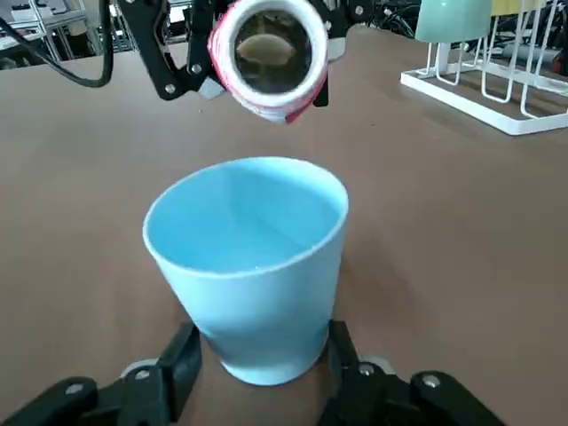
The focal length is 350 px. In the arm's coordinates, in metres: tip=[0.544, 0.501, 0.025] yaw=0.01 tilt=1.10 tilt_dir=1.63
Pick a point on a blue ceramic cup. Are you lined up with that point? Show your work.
Blue ceramic cup: pixel (243, 237)
Where the gripper would land, going straight down: (271, 362)
Offset right in the picture ≈ -0.010 m
Offset up in the picture ≈ 0.036 m
Picture right, in the arm's axes = (cos(yaw), sin(yaw)) = (cos(0.01), sin(0.01)) = (1.000, 0.010)
Picture up, in the arm's axes = (-sin(yaw), cos(yaw)) = (-0.010, 1.000)
Move = offset right × picture right + offset up × picture up = -0.010 × (1.000, 0.010) + 0.036 × (-0.010, 1.000) = (-0.010, 0.036) m
Target = tip + move = (0.544, 0.501) + (-0.010, 0.036) = (0.534, 0.537) m
Distance to move = √((-0.010)² + 0.036²) = 0.037 m
Lined up (within 0.02 m)? 0.037 ≥ 0.02, so no
